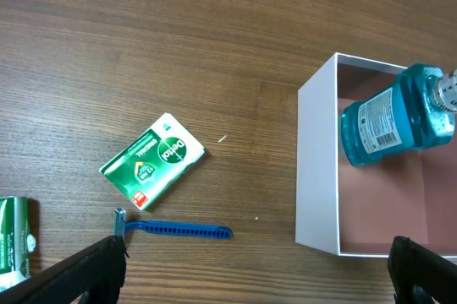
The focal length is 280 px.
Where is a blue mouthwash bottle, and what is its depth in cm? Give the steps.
Location: (404, 121)
Opposite edges: (411, 67), (432, 146)
Span in the image = √((432 - 411)² + (146 - 67)²) = 82 px
Real span ≈ 7.3 cm
Depth = focal length × real span / span in the image = 280 × 7.3 / 82 = 24.9 cm
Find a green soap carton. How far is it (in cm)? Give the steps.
Location: (142, 171)
Opposite edges: (120, 191), (186, 129)
Span in the image = √((186 - 120)² + (191 - 129)²) = 91 px
Real span ≈ 8.5 cm
Depth = focal length × real span / span in the image = 280 × 8.5 / 91 = 26.2 cm
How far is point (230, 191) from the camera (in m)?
0.307
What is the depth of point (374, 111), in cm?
28.5
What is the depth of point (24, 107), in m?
0.273
